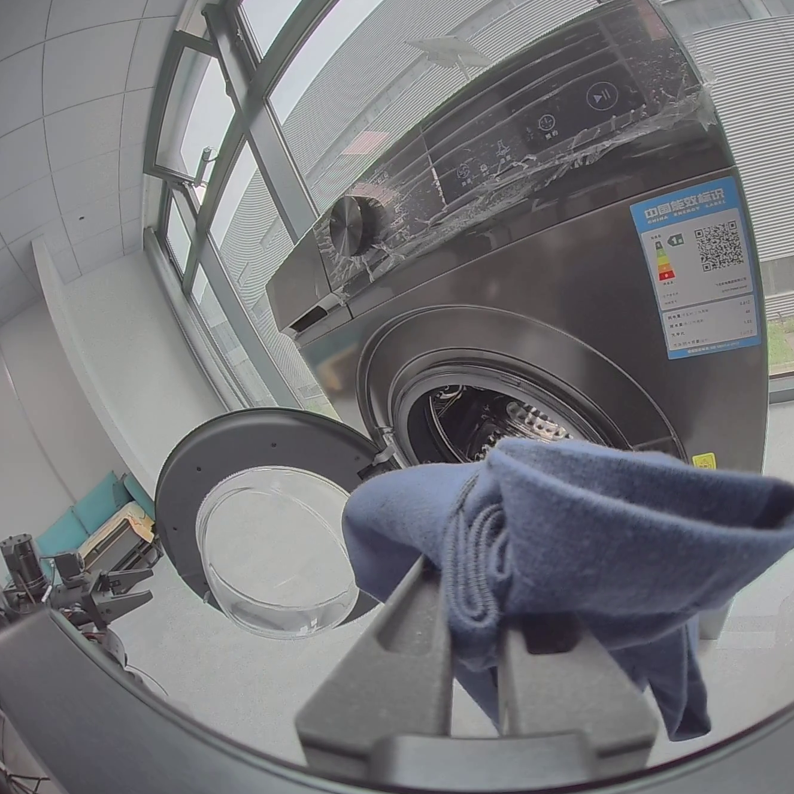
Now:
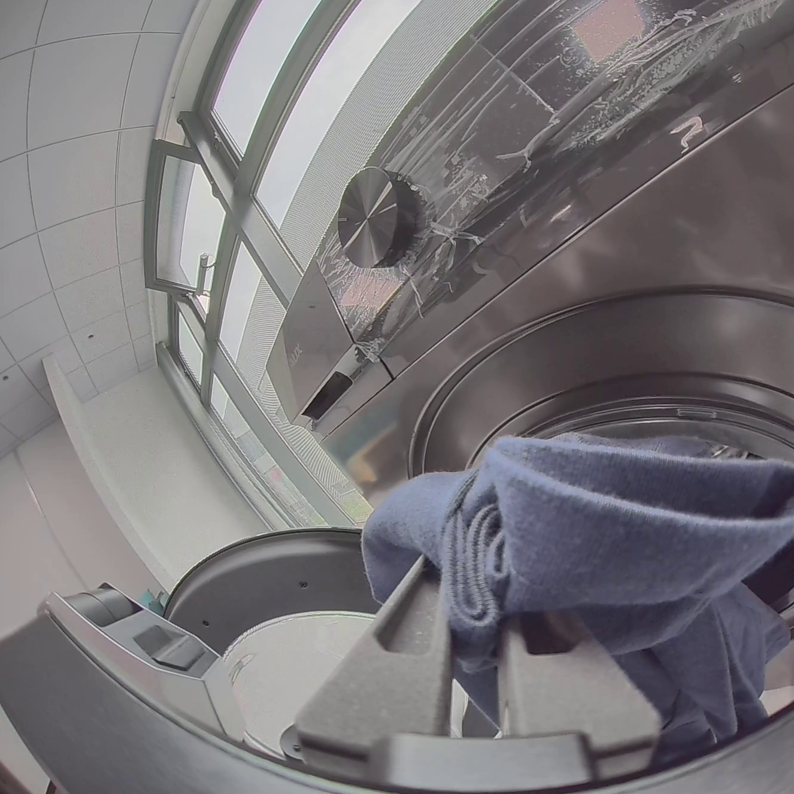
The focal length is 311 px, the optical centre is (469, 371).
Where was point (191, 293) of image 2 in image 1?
[188, 182]
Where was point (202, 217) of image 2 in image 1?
[210, 109]
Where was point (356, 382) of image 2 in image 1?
[330, 314]
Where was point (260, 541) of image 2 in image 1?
[247, 412]
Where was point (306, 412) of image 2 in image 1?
[292, 326]
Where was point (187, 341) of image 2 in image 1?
[176, 228]
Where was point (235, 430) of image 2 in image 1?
[211, 320]
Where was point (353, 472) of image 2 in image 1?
[321, 378]
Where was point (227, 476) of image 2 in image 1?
[199, 366]
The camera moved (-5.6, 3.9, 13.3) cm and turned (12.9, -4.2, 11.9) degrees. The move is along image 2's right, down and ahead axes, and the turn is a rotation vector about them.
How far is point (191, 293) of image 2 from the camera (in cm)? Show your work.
Same point in image 1: (188, 182)
Lens distortion: too large to triangulate
Estimated depth ≈ 203.5 cm
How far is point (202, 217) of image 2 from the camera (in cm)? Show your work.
Same point in image 1: (210, 109)
Lens distortion: too large to triangulate
Estimated depth ≈ 151.8 cm
